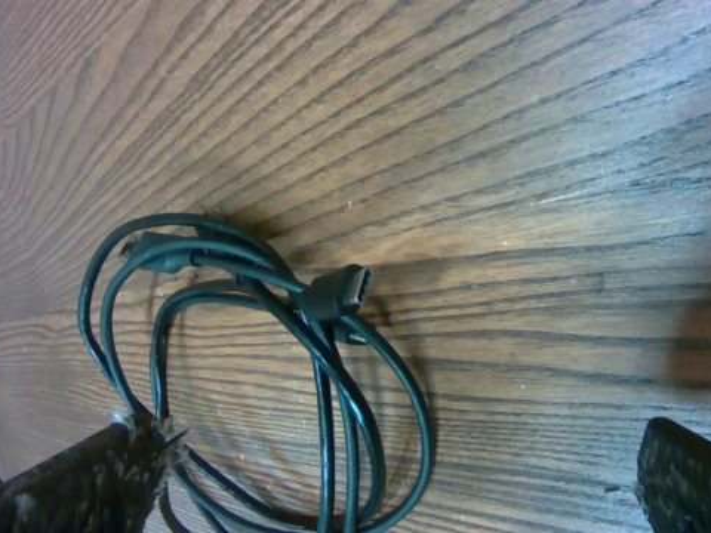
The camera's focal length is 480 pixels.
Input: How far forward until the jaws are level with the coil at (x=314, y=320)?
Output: Around 6 cm
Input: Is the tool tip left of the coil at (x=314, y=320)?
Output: No
